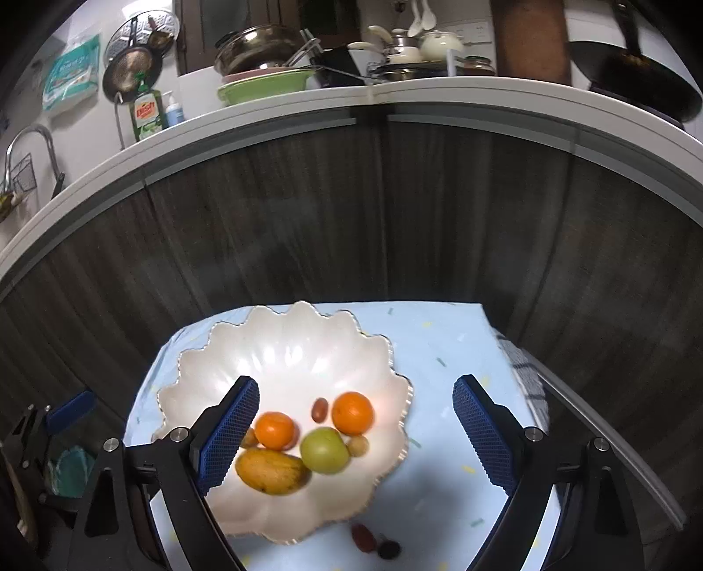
How much further from the lens than the green apple @ <324, 449> is the cloth @ <444, 351>? Reply in plain English. -> My estimate is 126 mm.
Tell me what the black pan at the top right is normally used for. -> Frying or cooking food
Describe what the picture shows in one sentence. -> A gripper's two open jaws are over a table with a light blue cloth and a white scalloped bowl of fruit, in front of a dark cabinet and a kitchen counter holding cookware.
Say how far the white scalloped bowl @ <272, 351> is from the yellow mango @ <272, 471>. Reply in plain English. -> Looks like 168 mm.
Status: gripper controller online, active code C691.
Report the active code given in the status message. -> The active code is C691.
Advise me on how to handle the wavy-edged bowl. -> Lift it slowly and keep it level so it doesn't chip and nothing rolls out.
